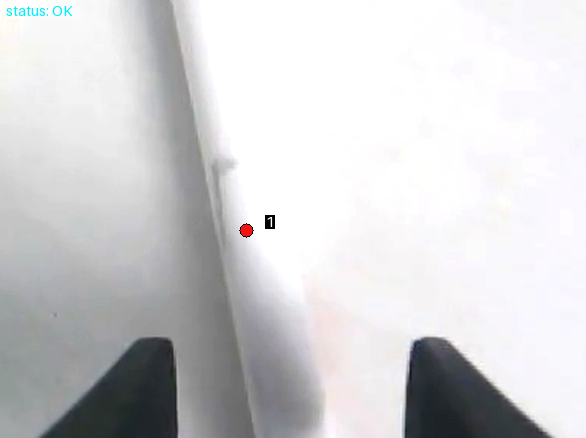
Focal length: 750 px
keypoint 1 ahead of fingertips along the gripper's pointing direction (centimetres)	3.8
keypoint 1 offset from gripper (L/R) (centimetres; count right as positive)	-0.9
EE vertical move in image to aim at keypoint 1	up
